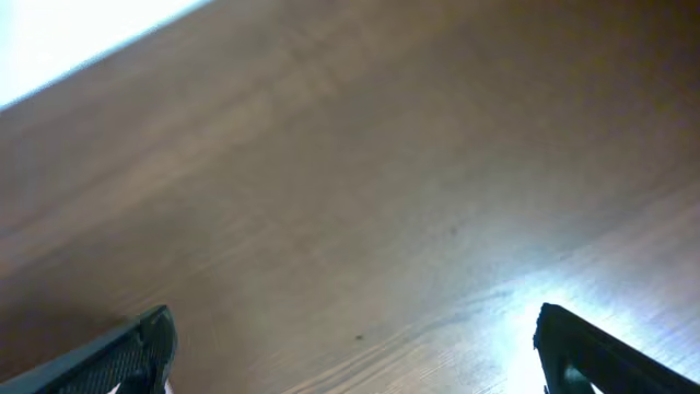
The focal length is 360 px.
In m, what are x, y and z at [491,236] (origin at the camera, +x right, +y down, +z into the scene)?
(0.149, 0.042, 0.364)

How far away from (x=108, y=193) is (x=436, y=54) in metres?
0.366

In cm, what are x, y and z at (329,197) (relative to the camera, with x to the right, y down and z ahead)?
(-1.7, 0.2, 36.1)

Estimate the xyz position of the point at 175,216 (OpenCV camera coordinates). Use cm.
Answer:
(-17.3, 2.1, 35.7)

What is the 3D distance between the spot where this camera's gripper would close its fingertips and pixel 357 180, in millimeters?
273

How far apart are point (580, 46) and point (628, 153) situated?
0.125m

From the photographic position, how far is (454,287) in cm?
36.1

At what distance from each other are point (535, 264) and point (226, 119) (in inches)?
13.76

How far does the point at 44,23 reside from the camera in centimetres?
30.4

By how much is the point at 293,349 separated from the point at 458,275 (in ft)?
0.599

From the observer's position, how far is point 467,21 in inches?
14.68

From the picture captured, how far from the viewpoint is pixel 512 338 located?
0.360m

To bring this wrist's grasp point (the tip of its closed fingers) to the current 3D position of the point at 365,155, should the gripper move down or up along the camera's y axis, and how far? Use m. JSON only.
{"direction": "up", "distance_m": 0.075}

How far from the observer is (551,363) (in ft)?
0.286

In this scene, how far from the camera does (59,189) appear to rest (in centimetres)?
35.5

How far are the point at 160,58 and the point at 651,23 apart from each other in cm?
52.2

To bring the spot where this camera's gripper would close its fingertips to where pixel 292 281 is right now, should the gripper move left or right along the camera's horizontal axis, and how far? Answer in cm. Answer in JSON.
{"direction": "left", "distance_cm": 5.4}

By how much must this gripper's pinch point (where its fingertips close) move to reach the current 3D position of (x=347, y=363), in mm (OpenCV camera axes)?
(1, 134, 260)

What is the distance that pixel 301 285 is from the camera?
1.170 feet

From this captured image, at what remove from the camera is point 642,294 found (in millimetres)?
365

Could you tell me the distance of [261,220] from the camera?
0.358m

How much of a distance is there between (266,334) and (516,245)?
0.270 m
